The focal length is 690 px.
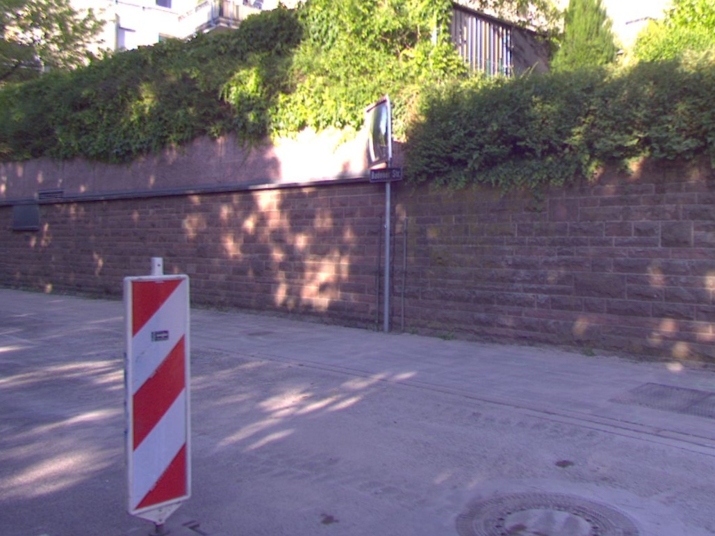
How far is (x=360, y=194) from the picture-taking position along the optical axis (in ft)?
36.4

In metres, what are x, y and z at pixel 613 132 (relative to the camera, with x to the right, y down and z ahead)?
(3.00, -1.54, 7.74)

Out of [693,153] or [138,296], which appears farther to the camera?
[138,296]

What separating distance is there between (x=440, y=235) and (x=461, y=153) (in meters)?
1.21

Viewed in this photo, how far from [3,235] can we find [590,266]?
1809 centimetres

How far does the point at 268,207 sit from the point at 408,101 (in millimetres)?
3388

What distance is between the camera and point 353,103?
12012 mm

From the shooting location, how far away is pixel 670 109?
7.37m

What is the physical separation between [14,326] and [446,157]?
784cm

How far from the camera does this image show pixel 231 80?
14510 mm

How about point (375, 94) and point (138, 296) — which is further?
point (138, 296)

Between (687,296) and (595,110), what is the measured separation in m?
2.44

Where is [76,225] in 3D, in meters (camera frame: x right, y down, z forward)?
(-6.89, -1.07, 18.23)

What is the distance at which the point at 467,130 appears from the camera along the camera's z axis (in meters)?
9.38

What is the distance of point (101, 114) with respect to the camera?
730 inches

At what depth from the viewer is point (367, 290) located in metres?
11.0

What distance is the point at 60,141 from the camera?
19.6m

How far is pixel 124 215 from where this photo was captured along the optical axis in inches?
652

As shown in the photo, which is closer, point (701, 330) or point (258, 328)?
point (701, 330)

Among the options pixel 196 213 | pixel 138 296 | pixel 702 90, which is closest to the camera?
pixel 702 90

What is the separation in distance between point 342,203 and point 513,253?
11.3 ft

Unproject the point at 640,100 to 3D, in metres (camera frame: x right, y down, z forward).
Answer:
(3.27, -1.87, 7.57)

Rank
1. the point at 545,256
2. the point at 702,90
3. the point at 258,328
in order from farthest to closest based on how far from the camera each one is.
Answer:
the point at 258,328, the point at 545,256, the point at 702,90
